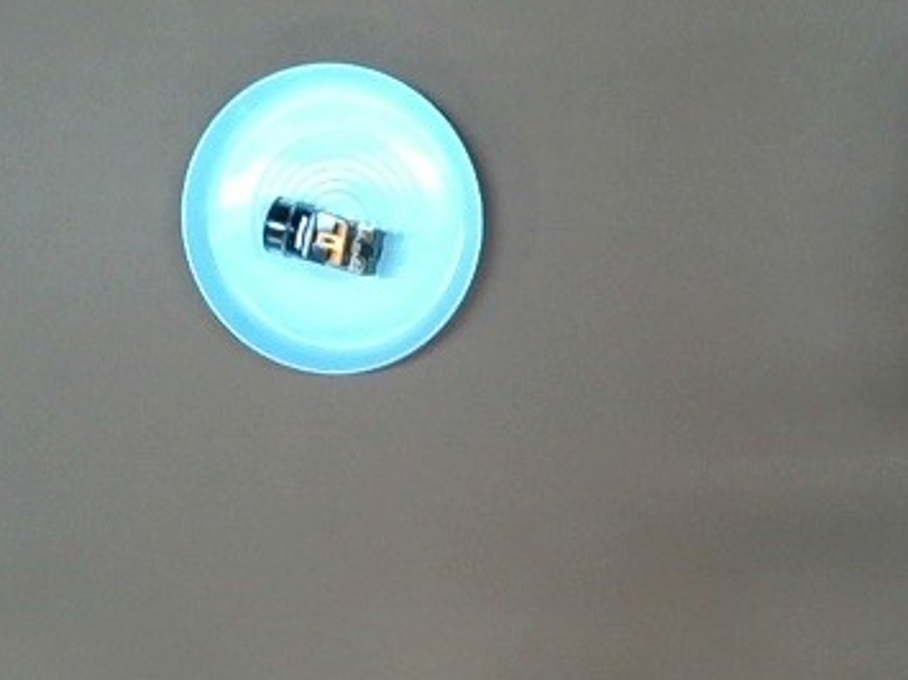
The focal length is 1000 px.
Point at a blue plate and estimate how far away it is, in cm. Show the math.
Location: (338, 136)
Edge pixels: (332, 65), (332, 371)
Size in the image = 371 - 65 = 306 px
Physical size: about 18.3 cm
Depth = focal length * physical size / size in the image = 1000 * 18.3 / 306 = 59.8 cm
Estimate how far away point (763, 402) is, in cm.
61.8
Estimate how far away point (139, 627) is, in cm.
67.1
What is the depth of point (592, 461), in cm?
63.2
